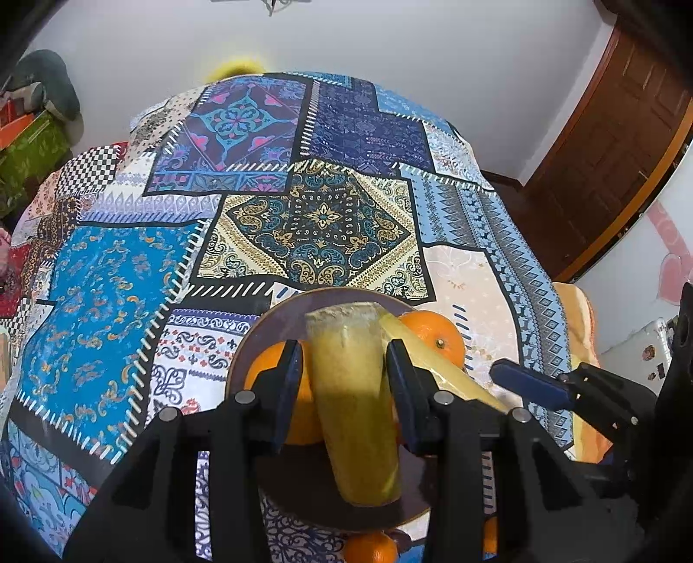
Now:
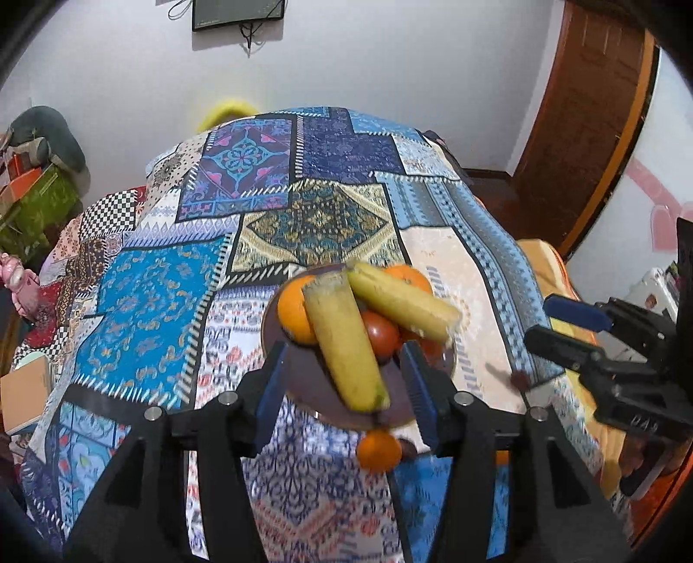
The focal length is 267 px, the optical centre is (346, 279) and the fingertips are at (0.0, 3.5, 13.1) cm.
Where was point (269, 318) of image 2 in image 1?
[241, 362]
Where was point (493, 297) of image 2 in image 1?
[523, 354]
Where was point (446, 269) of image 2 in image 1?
[475, 310]
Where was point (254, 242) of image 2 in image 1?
[233, 237]
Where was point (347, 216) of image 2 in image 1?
[360, 218]
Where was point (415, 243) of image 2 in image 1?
[441, 267]
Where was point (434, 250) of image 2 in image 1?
[463, 281]
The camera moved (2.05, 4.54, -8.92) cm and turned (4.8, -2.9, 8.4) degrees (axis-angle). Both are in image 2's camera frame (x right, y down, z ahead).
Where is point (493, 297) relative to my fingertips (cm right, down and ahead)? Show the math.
Match in image 1: (523, 354)
Lens distortion: too large to triangulate
Estimated depth ≈ 30.0 cm
Right of the camera ≈ 18.5 cm
Down from the camera ≈ 2.2 cm
Offset = (right, down, depth) - fingertips = (18.5, 2.2, 30.0) - (0.0, 3.5, 13.1) = (18.5, -1.3, 16.9) cm
If I closed now, would that point be between the fingertips? no
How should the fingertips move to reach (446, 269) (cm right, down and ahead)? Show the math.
Match in image 1: (475, 310)
Lens distortion: too large to triangulate
Estimated depth ≈ 33.0 cm
Right of the camera ≈ 12.9 cm
Down from the camera ≈ -1.4 cm
Offset = (right, down, depth) - fingertips = (12.9, -1.4, 33.0) - (0.0, 3.5, 13.1) = (12.9, -4.9, 19.9) cm
If I closed now, would that point be between the fingertips? no
